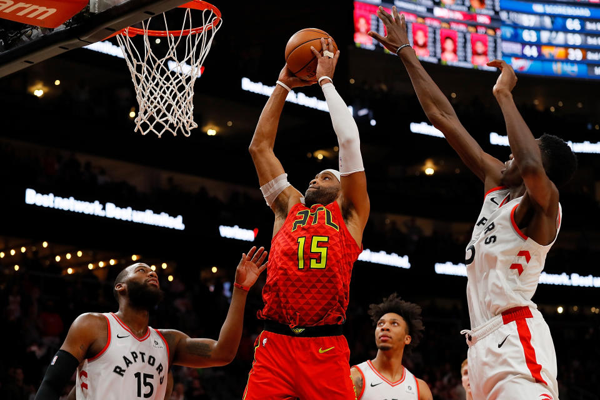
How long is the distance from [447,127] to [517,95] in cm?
2458

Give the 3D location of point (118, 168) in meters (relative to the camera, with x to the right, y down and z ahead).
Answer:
(-5.21, -0.91, 20.47)

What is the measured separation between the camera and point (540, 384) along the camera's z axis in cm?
328

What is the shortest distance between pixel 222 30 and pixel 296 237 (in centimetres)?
1860

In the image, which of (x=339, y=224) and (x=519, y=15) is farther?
(x=519, y=15)

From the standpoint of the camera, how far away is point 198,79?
1878 centimetres

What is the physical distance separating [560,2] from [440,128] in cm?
1816

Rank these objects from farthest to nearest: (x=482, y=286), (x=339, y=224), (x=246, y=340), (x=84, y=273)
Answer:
(x=84, y=273), (x=246, y=340), (x=339, y=224), (x=482, y=286)

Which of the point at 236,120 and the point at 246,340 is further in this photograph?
the point at 236,120

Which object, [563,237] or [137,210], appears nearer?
[137,210]

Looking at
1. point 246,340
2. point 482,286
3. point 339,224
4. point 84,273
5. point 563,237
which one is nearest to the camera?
point 482,286

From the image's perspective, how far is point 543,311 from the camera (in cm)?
2527

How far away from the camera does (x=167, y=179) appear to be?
2092 centimetres

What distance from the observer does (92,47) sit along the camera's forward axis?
16.6 metres

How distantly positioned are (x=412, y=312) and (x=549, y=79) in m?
22.4

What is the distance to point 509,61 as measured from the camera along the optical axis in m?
19.8

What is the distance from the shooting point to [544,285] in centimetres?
2169

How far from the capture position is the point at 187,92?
19.6 feet

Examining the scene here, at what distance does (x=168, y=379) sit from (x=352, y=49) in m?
21.1

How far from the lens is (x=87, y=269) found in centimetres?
1994

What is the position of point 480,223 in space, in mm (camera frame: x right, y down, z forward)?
(967, 126, 3822)

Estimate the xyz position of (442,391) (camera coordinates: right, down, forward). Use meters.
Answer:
(2.99, 4.03, 15.01)

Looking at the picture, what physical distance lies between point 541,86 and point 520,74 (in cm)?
682
